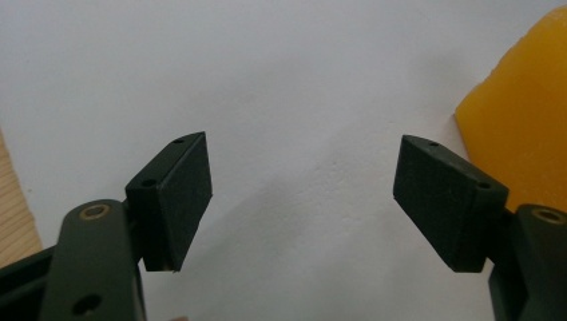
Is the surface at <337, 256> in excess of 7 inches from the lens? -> no
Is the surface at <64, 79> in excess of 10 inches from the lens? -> no
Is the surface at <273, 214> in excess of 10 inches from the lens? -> no
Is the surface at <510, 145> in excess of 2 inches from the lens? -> yes
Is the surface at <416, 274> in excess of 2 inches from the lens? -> yes
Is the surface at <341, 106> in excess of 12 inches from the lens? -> no
